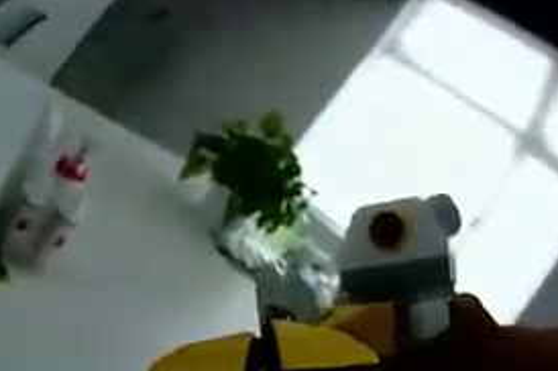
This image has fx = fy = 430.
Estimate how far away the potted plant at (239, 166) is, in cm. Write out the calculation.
Actual span: about 34.1 cm
Edge pixels: (225, 122), (261, 230)
Apparent span = sqrt((261 - 225)^2 + (230 - 122)^2) = 114 px
Distance = focal length * actual span / apparent span = 430 * 34.1 / 114 = 128.6 cm
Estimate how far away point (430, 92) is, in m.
2.653
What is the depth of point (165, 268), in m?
0.742
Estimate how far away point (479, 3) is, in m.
2.701
